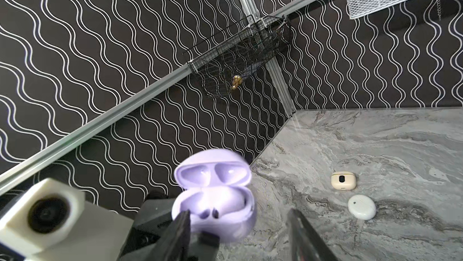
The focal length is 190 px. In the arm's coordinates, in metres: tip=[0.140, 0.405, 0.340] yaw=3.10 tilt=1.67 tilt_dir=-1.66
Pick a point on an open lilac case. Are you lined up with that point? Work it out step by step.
Open lilac case: at (214, 212)
Spot straight below the gripper: (241, 228)
Error right in the image ≈ -0.013 m
Error up in the image ≈ 0.009 m
Image right, in the arm's axes = (cos(yaw), sin(yaw)) = (cos(3.10), sin(3.10)) = (-0.999, 0.042)
Image up, in the arm's axes = (-sin(yaw), cos(yaw)) = (-0.042, -0.999)
Move = error right * image right + error up * image up = -0.013 * (-0.999, 0.042) + 0.009 * (-0.042, -0.999) = (0.013, -0.010) m
New position = tip + move = (0.140, 0.405) + (0.013, -0.010) = (0.153, 0.395) m
Length of the move = sqrt(0.013^2 + (-0.010)^2) = 0.016 m
Lined up (within 0.02 m)? 0.016 < 0.02, so yes
